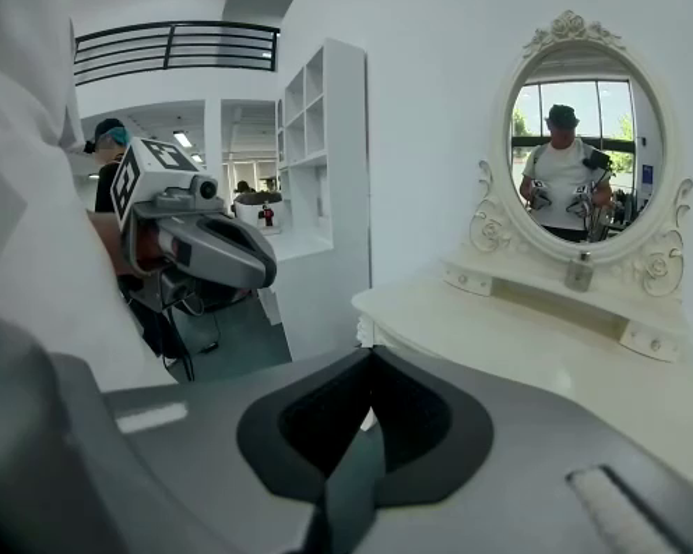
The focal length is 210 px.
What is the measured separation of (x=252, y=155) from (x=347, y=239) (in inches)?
128.83

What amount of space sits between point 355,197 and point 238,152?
325.1cm

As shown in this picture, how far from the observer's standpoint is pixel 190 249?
14.7 centimetres

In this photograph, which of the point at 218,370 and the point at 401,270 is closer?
the point at 401,270

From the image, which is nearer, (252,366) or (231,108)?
(252,366)

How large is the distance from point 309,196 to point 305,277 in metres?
0.91

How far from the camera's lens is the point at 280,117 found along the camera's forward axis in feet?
5.01

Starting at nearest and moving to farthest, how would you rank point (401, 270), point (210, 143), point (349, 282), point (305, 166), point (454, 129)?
point (454, 129), point (401, 270), point (349, 282), point (305, 166), point (210, 143)

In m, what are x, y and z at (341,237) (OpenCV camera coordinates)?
(-0.030, -0.223, 1.195)

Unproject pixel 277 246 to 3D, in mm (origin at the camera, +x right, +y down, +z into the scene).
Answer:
(-438, -188, 1309)

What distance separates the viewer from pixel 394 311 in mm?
603

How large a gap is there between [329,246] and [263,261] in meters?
1.08

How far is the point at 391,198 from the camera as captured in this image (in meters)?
1.04

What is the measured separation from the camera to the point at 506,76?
35.3 centimetres

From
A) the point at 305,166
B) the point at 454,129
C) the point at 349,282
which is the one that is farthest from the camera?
the point at 305,166

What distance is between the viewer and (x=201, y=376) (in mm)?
1358

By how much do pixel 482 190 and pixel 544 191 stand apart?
203 millimetres

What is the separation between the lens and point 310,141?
1180 millimetres

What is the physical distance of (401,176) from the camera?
3.059ft

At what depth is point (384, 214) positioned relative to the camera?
112.4 centimetres

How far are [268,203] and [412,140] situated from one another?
5.277 ft

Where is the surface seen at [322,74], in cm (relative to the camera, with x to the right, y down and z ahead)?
(-19.9, -127.9, 100.3)

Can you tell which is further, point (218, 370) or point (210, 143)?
point (210, 143)
